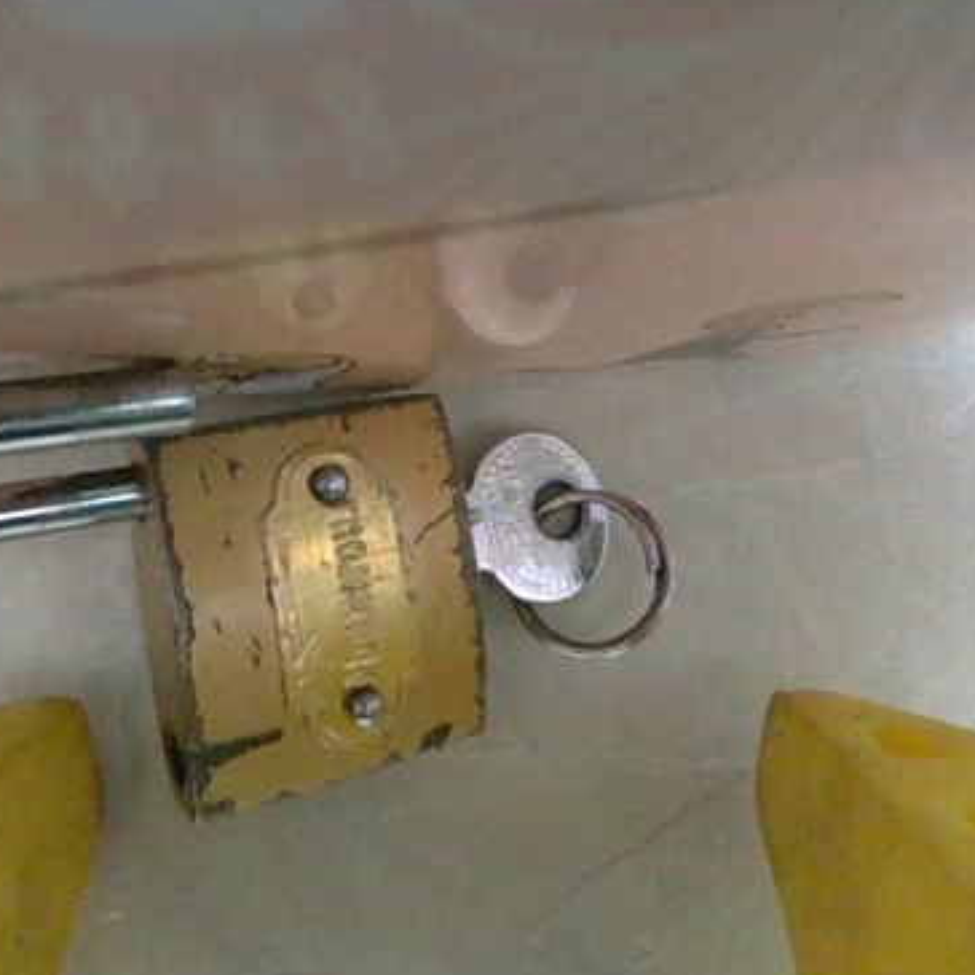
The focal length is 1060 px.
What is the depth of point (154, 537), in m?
0.084
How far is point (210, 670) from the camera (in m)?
0.080
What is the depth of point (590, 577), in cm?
9.9
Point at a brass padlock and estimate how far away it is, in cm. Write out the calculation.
Location: (309, 579)
Edge pixels: (281, 419), (340, 778)
Span in pixels = sqrt((340 - 281)**2 + (778 - 419)**2) = 364 px
True span ~ 2.9 cm
Depth = focal length * true span / span in pixels = 1060 * 2.9 / 364 = 8.4 cm
